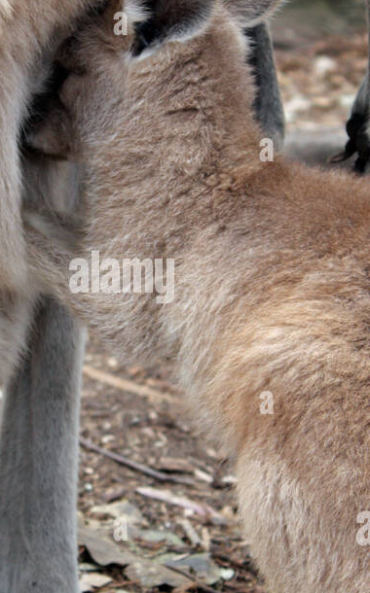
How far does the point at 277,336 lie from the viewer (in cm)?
281

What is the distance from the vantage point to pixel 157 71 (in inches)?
126

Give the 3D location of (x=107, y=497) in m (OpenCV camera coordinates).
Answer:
(-0.26, 0.67, 4.66)

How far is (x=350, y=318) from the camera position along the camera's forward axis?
279 cm

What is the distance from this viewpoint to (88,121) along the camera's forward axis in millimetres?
3269

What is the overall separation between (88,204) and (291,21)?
544cm

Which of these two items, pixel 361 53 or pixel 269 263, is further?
pixel 361 53

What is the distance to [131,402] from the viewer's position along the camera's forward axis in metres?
5.25

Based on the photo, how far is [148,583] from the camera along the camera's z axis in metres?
4.20

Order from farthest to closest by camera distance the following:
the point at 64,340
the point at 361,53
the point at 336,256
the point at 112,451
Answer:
1. the point at 361,53
2. the point at 112,451
3. the point at 64,340
4. the point at 336,256

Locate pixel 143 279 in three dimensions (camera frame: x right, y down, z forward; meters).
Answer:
(-0.09, -0.04, 3.17)

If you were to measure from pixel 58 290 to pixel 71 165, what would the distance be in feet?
1.01

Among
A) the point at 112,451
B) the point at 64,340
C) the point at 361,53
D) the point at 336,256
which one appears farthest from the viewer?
the point at 361,53

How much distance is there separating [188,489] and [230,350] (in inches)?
73.6

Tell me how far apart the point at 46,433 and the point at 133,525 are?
93 centimetres

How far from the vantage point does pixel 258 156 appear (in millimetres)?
3199

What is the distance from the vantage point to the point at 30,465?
366 centimetres

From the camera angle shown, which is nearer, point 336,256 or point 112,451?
point 336,256

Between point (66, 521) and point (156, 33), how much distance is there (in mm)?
1313

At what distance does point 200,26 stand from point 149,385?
7.82 ft

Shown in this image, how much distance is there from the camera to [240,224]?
3.07 meters

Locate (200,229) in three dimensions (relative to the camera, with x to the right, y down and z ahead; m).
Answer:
(0.03, -0.15, 3.11)

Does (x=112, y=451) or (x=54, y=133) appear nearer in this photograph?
(x=54, y=133)
